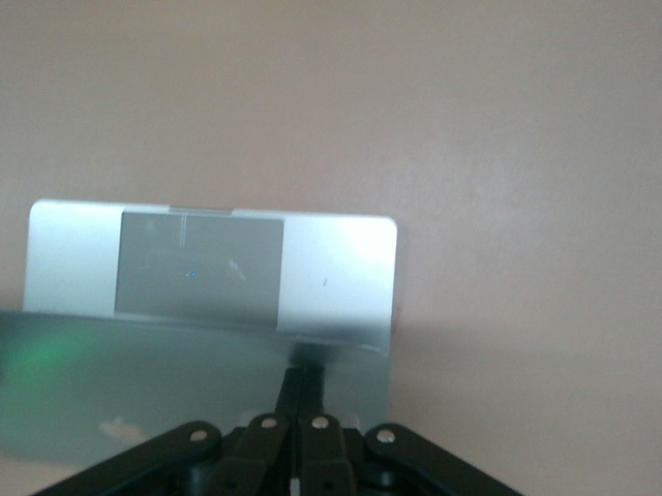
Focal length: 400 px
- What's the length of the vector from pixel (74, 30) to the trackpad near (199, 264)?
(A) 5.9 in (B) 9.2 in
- B
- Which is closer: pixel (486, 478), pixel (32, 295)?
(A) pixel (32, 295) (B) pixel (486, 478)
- B
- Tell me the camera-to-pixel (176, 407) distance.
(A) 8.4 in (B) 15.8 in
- A
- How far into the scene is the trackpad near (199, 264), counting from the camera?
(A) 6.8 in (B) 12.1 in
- B
